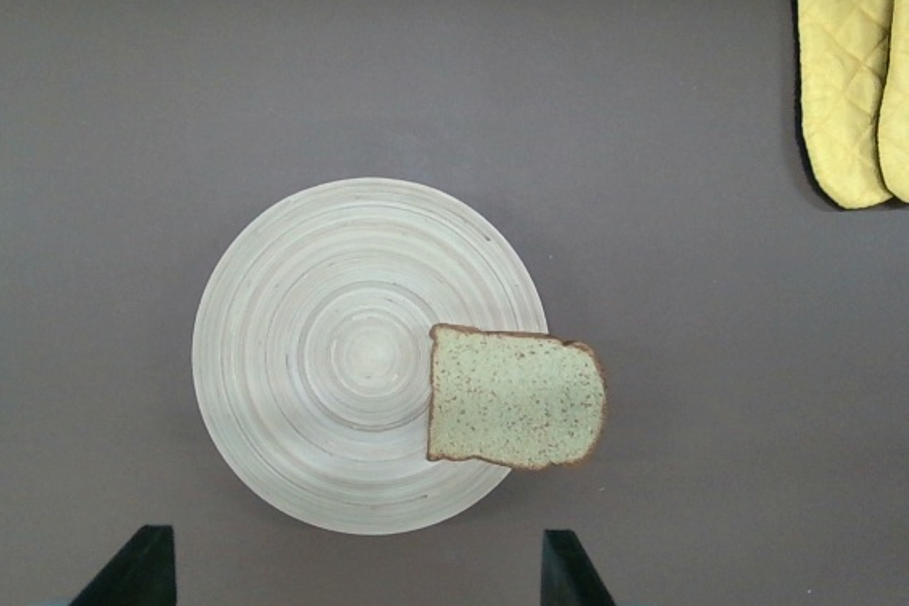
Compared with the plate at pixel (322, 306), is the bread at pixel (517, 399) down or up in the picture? down
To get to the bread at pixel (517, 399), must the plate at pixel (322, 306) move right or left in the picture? right
